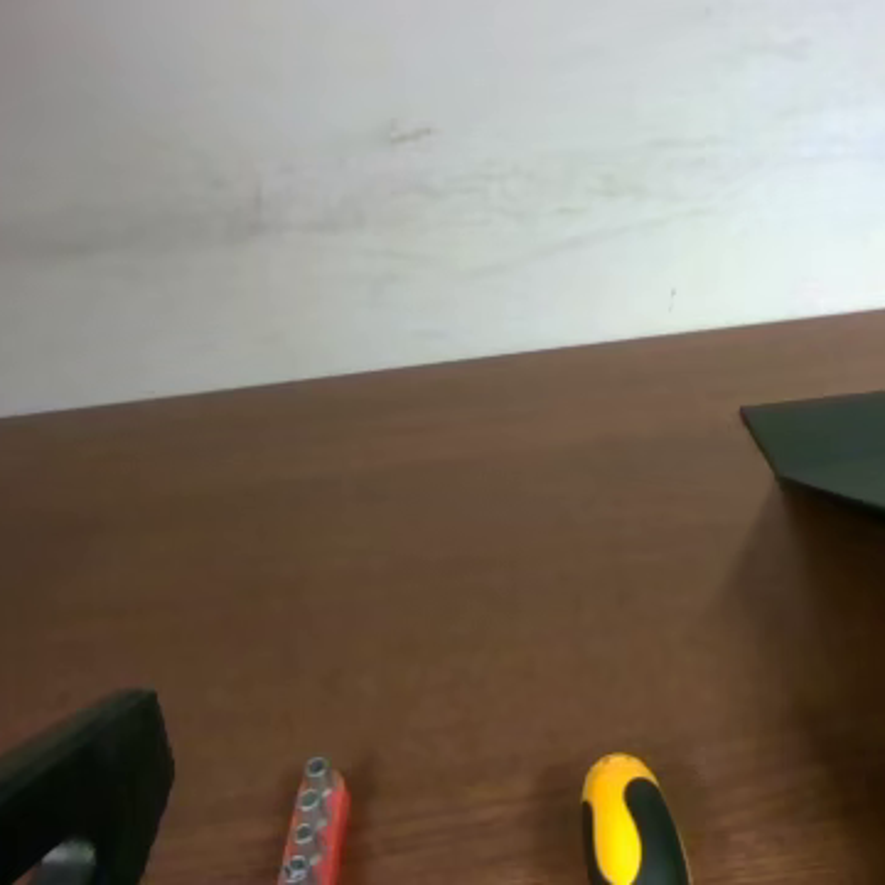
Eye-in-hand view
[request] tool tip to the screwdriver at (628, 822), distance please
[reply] 16.7 centimeters in a straight line.
